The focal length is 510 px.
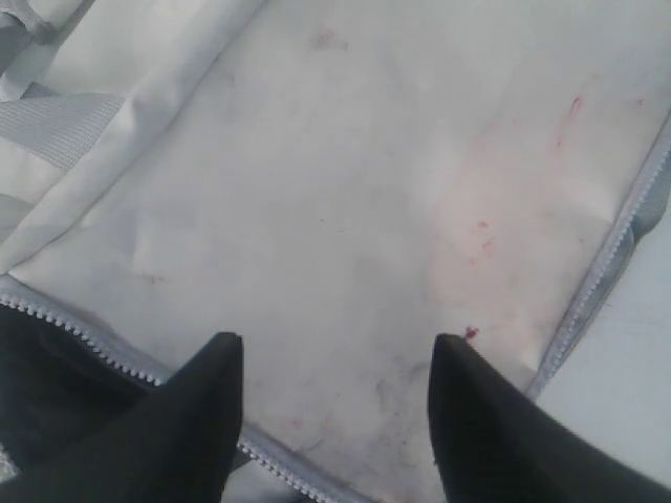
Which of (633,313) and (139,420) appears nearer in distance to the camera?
(139,420)

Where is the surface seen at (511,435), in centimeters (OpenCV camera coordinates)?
(2.7, 3.1, 7.8)

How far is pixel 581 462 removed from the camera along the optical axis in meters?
0.07

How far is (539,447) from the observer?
74 mm

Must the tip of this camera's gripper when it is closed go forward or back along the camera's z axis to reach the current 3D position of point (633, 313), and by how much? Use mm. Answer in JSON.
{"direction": "forward", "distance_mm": 246}

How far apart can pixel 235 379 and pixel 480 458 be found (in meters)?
0.05

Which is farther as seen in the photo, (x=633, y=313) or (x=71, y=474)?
(x=633, y=313)

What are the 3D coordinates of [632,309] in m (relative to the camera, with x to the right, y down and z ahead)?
(0.210, 0.057, 0.366)

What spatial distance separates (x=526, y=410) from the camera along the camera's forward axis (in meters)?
0.09

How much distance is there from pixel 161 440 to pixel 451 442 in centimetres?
5.8

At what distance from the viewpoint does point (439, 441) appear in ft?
0.36

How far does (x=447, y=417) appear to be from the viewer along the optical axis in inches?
4.21

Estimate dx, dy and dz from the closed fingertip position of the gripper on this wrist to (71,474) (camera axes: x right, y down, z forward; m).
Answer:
(-0.034, -0.002, -0.056)

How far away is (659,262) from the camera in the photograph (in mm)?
372

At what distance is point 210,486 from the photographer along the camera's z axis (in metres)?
0.09

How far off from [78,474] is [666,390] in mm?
410

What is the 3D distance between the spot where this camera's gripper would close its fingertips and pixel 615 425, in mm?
324

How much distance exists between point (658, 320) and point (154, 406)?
1.270 feet

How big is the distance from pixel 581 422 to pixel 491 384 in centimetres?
31.1

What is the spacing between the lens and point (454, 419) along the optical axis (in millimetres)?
102

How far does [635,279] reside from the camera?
14.48 inches

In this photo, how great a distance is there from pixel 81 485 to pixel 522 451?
5.8 cm

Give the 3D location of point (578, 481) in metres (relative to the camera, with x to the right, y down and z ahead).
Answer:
(0.031, 0.032, 0.066)

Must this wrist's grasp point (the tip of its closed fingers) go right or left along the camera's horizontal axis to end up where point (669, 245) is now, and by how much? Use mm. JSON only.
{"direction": "right", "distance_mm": 239}
